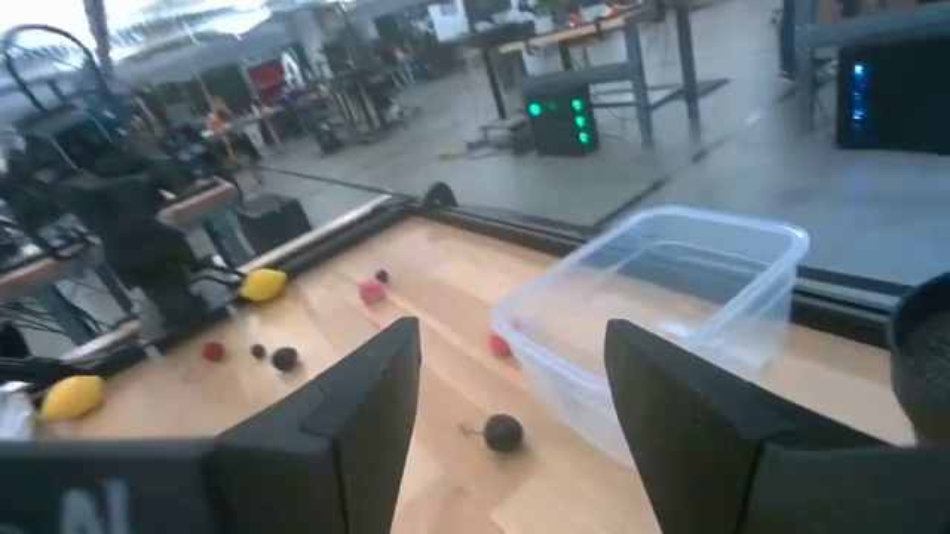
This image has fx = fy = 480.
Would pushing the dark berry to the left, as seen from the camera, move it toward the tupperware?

no

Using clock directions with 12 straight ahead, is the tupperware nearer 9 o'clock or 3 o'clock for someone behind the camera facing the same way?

3 o'clock

